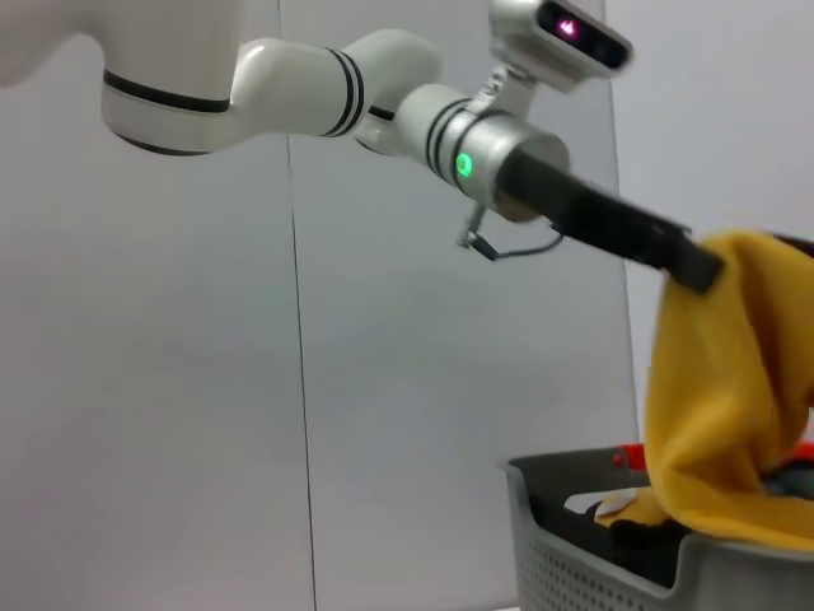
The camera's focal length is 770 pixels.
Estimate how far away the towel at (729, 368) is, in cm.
38.6
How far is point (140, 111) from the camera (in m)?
0.427
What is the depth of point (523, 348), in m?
0.881
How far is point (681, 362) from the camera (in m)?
0.409
